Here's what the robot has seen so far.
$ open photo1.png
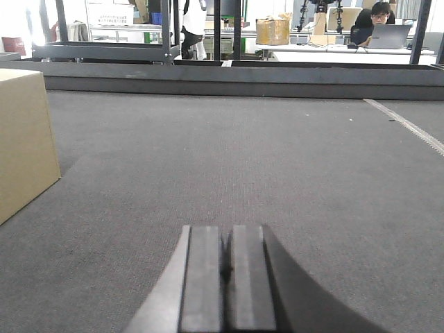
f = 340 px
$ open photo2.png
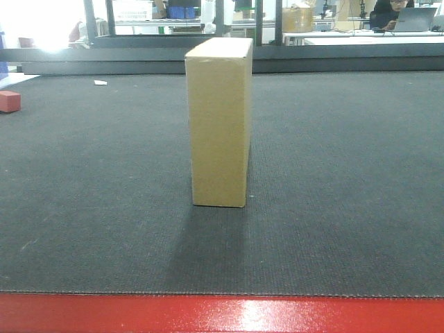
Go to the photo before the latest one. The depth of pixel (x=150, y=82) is 98.9 cm.
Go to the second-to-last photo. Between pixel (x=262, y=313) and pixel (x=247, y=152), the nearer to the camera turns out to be pixel (x=262, y=313).
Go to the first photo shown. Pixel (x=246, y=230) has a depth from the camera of 10.8 cm.
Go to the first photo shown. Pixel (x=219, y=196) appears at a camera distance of 45.7 cm.
